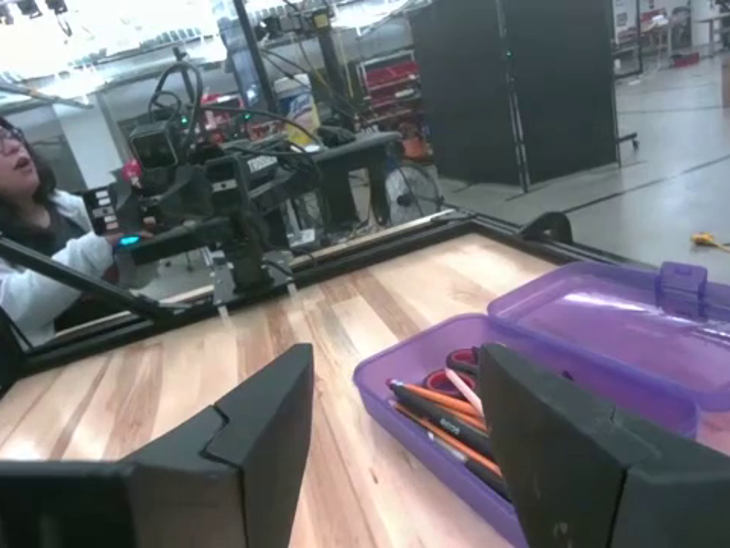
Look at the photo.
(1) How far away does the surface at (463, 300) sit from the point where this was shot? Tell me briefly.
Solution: Seen from the camera, the surface at (463, 300) lies at a depth of 0.583 meters.
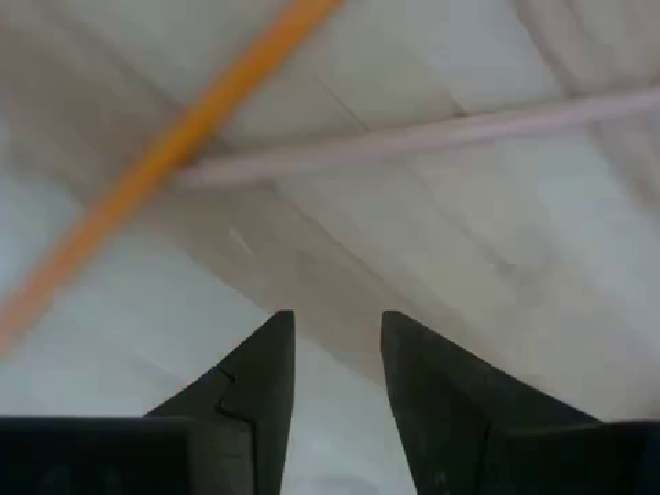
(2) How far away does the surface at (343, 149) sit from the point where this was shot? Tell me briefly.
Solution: Seen from the camera, the surface at (343, 149) lies at a depth of 0.126 meters.
